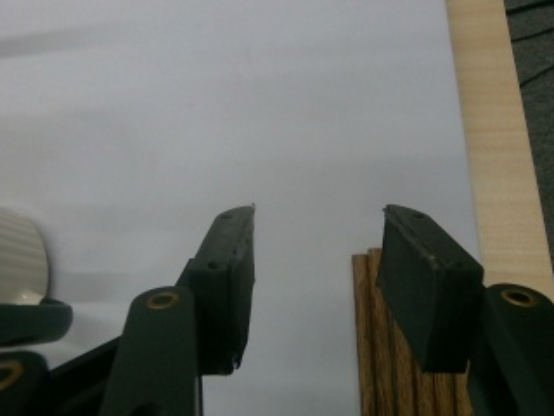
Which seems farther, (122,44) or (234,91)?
(122,44)

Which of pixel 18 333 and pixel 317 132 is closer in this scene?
pixel 18 333

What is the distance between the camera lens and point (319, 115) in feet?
0.618

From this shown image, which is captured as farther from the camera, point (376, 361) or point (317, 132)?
point (317, 132)

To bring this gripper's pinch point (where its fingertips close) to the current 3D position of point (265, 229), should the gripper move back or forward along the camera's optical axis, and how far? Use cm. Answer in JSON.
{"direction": "forward", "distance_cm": 6.5}

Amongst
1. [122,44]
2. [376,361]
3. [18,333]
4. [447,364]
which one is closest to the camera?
[447,364]

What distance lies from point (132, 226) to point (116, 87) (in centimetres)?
8.5

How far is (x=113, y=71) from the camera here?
0.220 metres

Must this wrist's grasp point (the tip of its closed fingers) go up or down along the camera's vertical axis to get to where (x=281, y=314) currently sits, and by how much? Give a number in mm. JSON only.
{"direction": "down", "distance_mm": 40}

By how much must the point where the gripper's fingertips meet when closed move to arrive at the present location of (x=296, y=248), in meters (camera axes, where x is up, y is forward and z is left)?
(-0.012, 0.059, 0.002)

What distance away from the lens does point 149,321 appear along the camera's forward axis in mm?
63

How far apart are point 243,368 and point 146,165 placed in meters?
0.112

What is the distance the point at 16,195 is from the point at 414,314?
217 mm

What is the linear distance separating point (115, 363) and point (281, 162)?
14.0 cm

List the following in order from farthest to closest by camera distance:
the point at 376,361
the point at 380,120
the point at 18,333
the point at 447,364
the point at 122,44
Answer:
1. the point at 122,44
2. the point at 380,120
3. the point at 376,361
4. the point at 18,333
5. the point at 447,364

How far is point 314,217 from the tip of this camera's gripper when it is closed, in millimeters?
63

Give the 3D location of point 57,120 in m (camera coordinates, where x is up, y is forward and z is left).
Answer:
(0.050, 0.217, 0.125)

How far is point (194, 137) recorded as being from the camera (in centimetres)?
19.7

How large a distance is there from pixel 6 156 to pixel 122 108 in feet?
0.241

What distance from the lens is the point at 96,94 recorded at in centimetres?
21.8

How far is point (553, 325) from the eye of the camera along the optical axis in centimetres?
5.9

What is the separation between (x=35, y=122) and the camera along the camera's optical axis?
8.67 inches

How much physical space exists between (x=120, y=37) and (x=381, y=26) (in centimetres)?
15.2

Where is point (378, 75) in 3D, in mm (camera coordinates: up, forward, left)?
(67, 189, -51)

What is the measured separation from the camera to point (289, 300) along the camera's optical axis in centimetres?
16.6

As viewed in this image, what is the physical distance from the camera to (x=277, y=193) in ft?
0.592

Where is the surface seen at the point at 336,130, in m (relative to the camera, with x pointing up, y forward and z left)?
(0.038, 0.184, -0.029)
